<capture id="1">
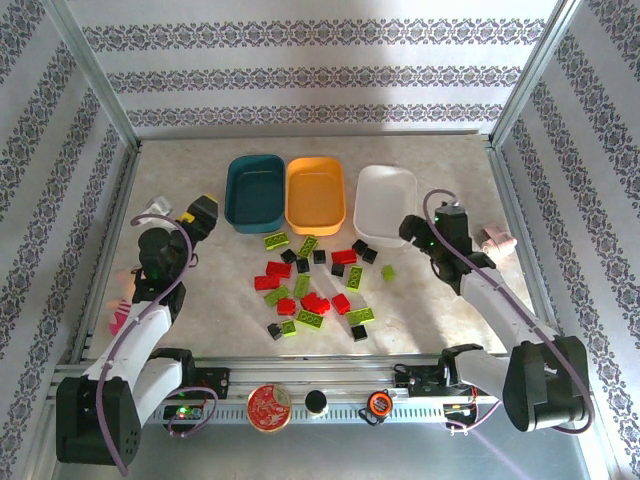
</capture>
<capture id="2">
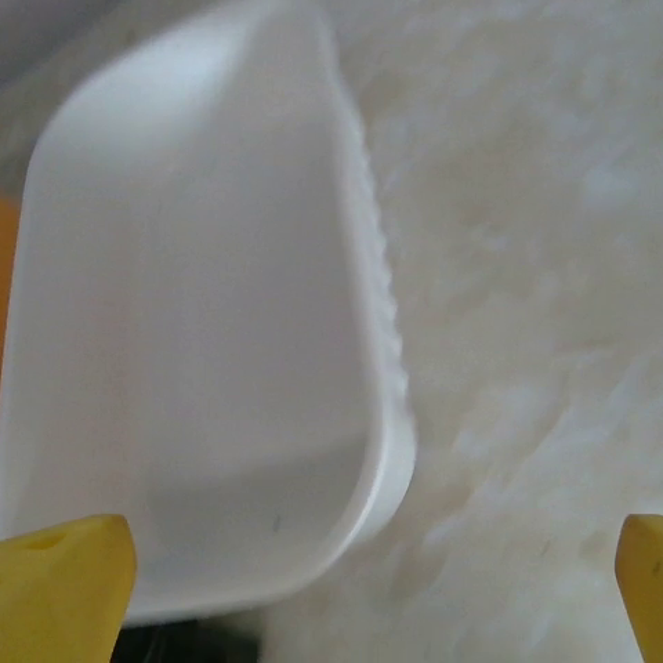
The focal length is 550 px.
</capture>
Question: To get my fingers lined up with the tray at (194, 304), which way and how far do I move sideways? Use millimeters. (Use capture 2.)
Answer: left by 91 mm

